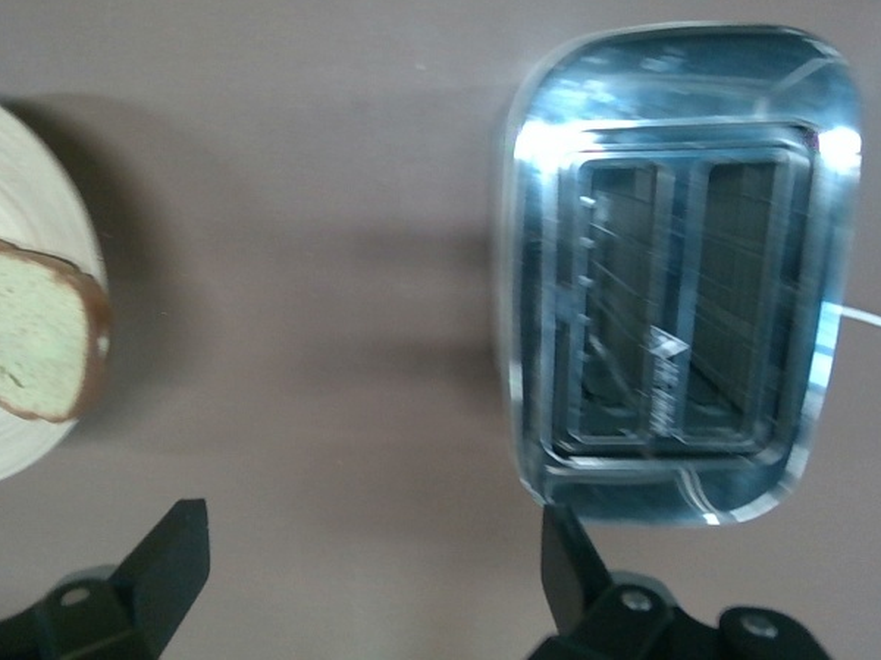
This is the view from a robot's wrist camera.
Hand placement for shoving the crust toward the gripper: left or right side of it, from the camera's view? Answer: Left.
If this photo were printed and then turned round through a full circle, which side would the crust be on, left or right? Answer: Left.
